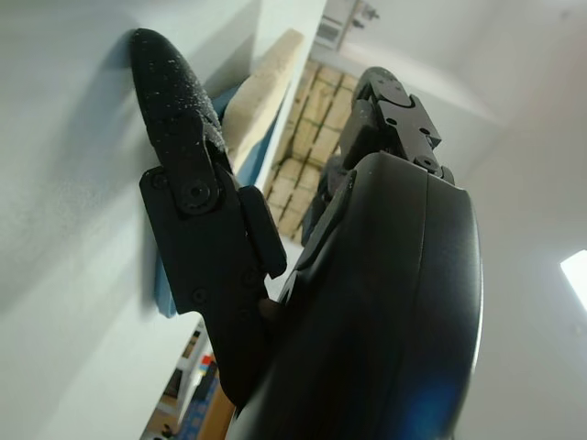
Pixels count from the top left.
farther of the spot at (224, 346) and the spot at (319, 107) = The spot at (319, 107).
the spot at (304, 160) to the spot at (277, 177) straight line = 1.5 feet.
depth to the spot at (277, 177) = 12.5 feet.
viewer distance to the spot at (317, 113) = 11.6 feet.
